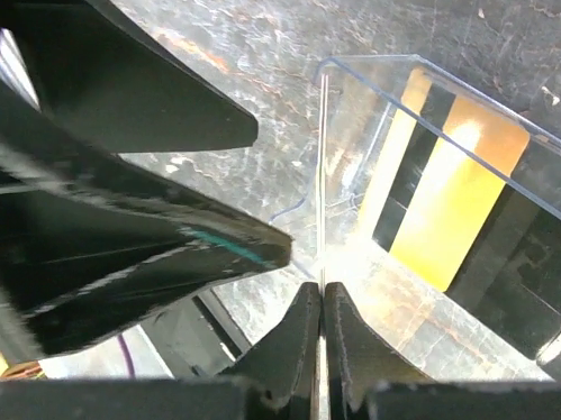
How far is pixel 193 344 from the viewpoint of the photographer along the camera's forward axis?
457mm

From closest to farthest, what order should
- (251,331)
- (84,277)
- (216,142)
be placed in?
1. (84,277)
2. (216,142)
3. (251,331)

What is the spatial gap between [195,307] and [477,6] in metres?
0.33

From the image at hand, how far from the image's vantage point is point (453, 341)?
24.9 cm

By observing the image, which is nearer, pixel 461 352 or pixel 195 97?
pixel 195 97

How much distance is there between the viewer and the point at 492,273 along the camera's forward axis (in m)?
0.21

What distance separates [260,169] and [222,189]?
4.9 cm

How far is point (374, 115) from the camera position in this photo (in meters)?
0.25

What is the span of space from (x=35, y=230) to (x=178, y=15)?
0.846ft

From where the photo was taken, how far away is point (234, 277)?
161mm

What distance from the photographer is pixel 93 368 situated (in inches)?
26.96

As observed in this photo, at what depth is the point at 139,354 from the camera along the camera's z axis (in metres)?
0.55

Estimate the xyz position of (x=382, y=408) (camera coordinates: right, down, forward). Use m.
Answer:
(0.007, 0.014, 0.032)

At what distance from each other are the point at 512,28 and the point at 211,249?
5.80 inches

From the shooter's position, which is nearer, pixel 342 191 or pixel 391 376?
pixel 391 376

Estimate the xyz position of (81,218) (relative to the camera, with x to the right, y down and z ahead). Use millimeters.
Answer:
(-49, 2, 127)

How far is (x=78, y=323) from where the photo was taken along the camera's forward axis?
144mm

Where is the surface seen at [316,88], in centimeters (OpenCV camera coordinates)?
(2.1, -6.7, 27.1)

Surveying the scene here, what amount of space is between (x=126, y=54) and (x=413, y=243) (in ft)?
0.49

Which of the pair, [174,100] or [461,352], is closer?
[174,100]

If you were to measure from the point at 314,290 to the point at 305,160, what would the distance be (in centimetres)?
16.8

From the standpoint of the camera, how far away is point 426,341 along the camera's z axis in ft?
0.86

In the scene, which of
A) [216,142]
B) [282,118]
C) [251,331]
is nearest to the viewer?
[216,142]
